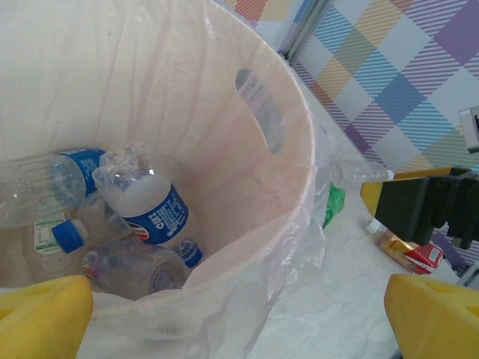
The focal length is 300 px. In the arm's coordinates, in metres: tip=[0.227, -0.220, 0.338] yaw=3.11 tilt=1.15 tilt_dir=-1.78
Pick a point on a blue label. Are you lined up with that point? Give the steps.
Blue label: pixel (157, 226)
Where the gripper would land if lowered straight down: (217, 307)
Offset right in the image ≈ -0.013 m
Offset up in the image ≈ 0.103 m
Image right, in the arm's axes = (cos(yaw), sin(yaw)) = (cos(3.11), sin(3.11)) = (-1.000, 0.032)
Image up, in the arm's axes = (-sin(yaw), cos(yaw)) = (-0.032, -1.000)
Move = offset right × image right + offset up × image up = -0.013 × (-1.000, 0.032) + 0.103 × (-0.032, -1.000) = (0.010, -0.103) m
Target = tip + move = (0.227, -0.220) + (0.010, -0.103) = (0.237, -0.323) m
Length of the move = √(0.010² + (-0.103)²) = 0.103 m
Lined up (within 0.02 m)? 0.103 ≥ 0.02, so no
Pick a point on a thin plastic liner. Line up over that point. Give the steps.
Thin plastic liner: pixel (172, 75)
Where the gripper would land if lowered straight down: (217, 307)
Offset right in the image ≈ -0.032 m
Offset up in the image ≈ 0.238 m
Image right, in the arm's axes = (cos(yaw), sin(yaw)) = (cos(3.11), sin(3.11)) = (-1.000, 0.032)
Image up, in the arm's axes = (-sin(yaw), cos(yaw)) = (-0.032, -1.000)
Move = offset right × image right + offset up × image up = -0.032 × (-1.000, 0.032) + 0.238 × (-0.032, -1.000) = (0.024, -0.239) m
Target = tip + move = (0.227, -0.220) + (0.024, -0.239) = (0.251, -0.459) m
Length of the move = √(0.024² + (-0.239)²) = 0.240 m
Lined up before the move (within 0.02 m)? 0.240 ≥ 0.02, so no
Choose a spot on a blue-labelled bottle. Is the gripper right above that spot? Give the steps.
Blue-labelled bottle: pixel (43, 186)
Where the gripper would land if lowered straight down: (217, 307)
Offset right in the image ≈ -0.127 m
Offset up in the image ≈ 0.145 m
Image right, in the arm's axes = (cos(yaw), sin(yaw)) = (cos(3.11), sin(3.11)) = (-1.000, 0.032)
Image up, in the arm's axes = (-sin(yaw), cos(yaw)) = (-0.032, -1.000)
Move = offset right × image right + offset up × image up = -0.127 × (-1.000, 0.032) + 0.145 × (-0.032, -1.000) = (0.122, -0.149) m
Target = tip + move = (0.227, -0.220) + (0.122, -0.149) = (0.349, -0.369) m
Length of the move = √(0.122² + (-0.149)²) = 0.193 m
Lined up (within 0.02 m)? 0.193 ≥ 0.02, so no
